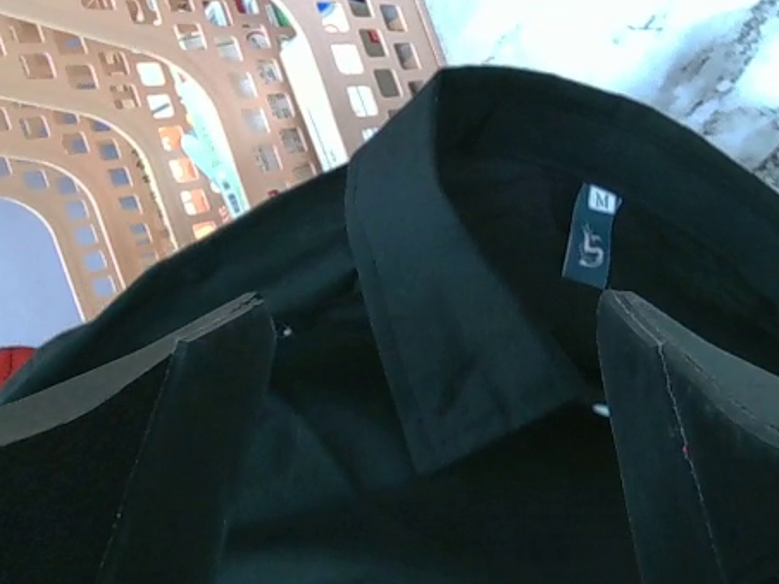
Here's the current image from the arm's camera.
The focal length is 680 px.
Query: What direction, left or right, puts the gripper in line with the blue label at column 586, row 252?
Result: Right.
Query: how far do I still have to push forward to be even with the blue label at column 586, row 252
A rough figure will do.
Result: Around 0.06 m.
